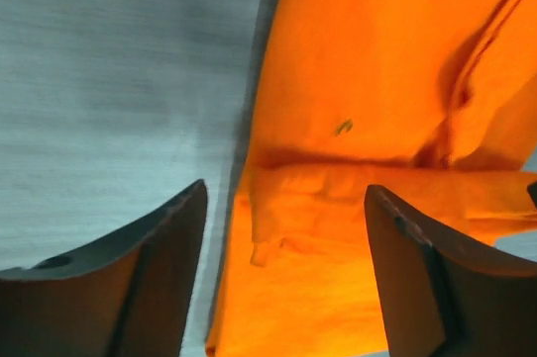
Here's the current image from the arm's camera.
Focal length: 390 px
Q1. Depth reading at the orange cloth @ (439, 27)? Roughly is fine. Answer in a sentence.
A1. The scene depth at the orange cloth is 6 inches.

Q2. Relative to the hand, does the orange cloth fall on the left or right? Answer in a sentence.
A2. The orange cloth lies to the gripper's right.

